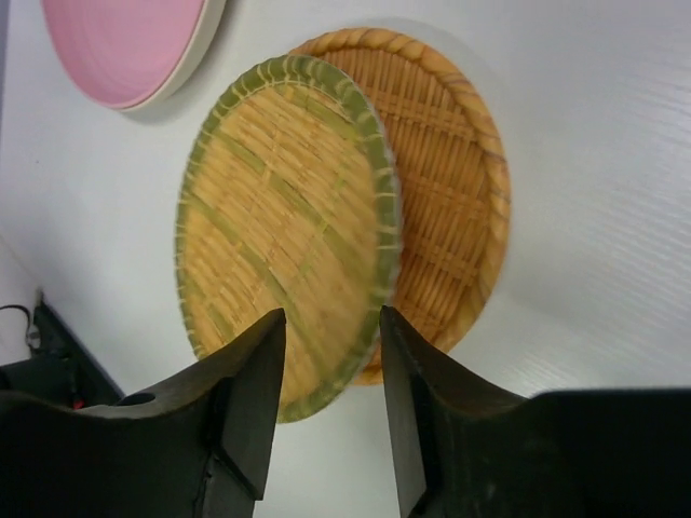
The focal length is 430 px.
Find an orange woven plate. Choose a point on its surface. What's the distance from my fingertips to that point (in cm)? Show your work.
Where the fingertips would meet: at (332, 317), depth: about 14.9 cm
Orange woven plate: at (459, 173), depth: about 17.9 cm
Ahead = object depth - fingertip depth = 17.9 - 14.9 = 3.0 cm
Right of the fingertips: about 5.2 cm
Down from the fingertips: about -5.6 cm
Straight-line distance = sqrt(ahead^2 + right^2 + down^2) = sqrt(3.0^2 + 5.2^2 + (-5.6)^2) = 8.2 cm
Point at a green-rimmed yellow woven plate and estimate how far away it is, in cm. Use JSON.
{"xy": [282, 216], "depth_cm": 21.7}
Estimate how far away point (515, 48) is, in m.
0.179
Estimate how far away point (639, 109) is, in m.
0.157
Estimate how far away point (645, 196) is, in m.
0.158
